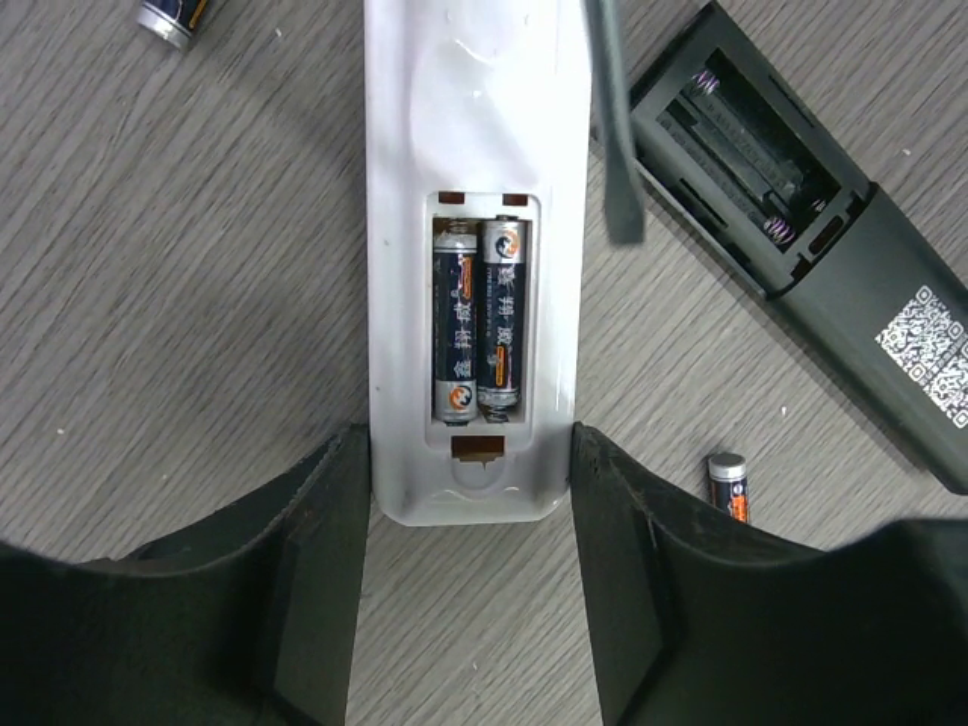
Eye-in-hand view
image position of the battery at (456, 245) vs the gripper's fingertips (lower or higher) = higher
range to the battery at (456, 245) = 13 centimetres
